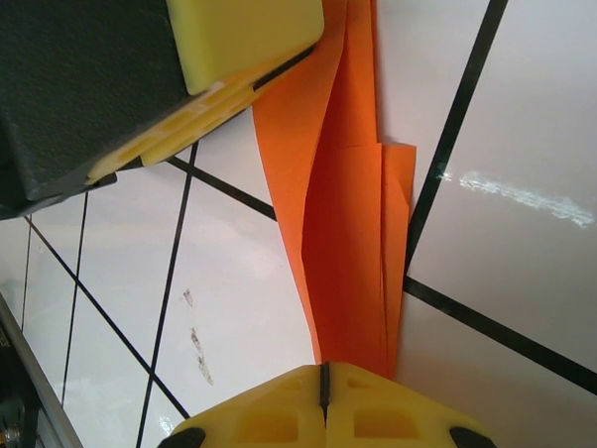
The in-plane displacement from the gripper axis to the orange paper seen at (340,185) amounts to 0.4 cm right and 3.9 cm up.
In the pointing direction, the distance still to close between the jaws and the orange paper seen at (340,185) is 3.2 cm.
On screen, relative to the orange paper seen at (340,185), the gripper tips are lower.
